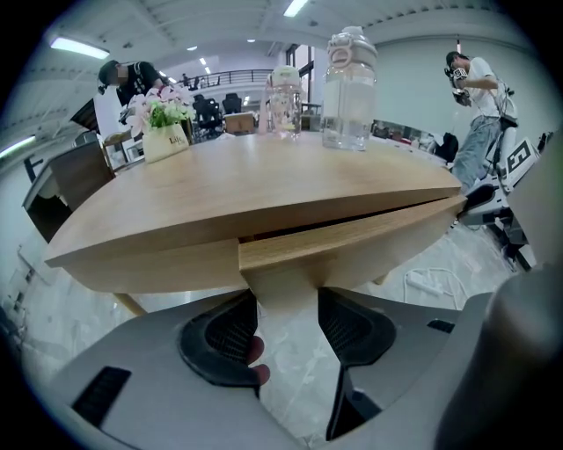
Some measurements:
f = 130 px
At what distance from the camera does the coffee table located at (265, 180) appear? Roughly is fine.

It's 8 centimeters away.

At what distance from the camera does point (341, 181) appear? Roughly is fine.

It's 8 centimeters away.

At what distance from the camera does point (367, 159) appear? Roughly is fine.

It's 13 centimeters away.

At what distance from the camera does point (188, 148) appear? Roughly is fine.

It's 29 centimeters away.

